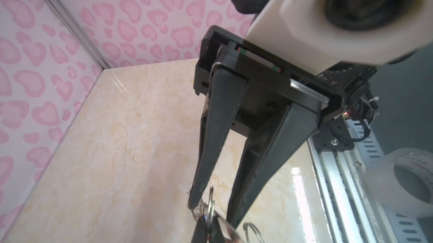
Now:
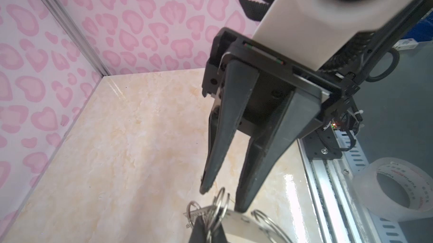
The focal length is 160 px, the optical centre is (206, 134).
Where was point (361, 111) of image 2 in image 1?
[376, 98]
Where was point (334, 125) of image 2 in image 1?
[346, 114]
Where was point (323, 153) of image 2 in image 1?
[333, 144]
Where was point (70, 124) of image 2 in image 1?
[72, 119]
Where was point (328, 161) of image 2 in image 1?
[339, 153]
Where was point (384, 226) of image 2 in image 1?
[400, 223]
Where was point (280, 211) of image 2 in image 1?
[285, 205]
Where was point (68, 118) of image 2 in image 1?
[69, 112]
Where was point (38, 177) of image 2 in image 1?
[42, 172]
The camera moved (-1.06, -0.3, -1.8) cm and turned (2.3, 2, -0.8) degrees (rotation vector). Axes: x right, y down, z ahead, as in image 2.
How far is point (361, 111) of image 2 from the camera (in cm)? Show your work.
In image 1: (376, 98)
Lens distortion: small
Corrected for the turn = (376, 98) rotated by (-2.3, -2, 0.8) degrees = (364, 108)
Parallax in x = 364 - 361 = 3 px, too small to triangulate
Depth ≈ 39.9 cm
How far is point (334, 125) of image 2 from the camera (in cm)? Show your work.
In image 1: (346, 114)
Lens distortion: small
Corrected for the turn = (346, 114) rotated by (-2.3, -2, 0.8) degrees = (336, 123)
Parallax in x = 336 - 334 = 2 px, too small to triangulate
Depth ≈ 41.0 cm
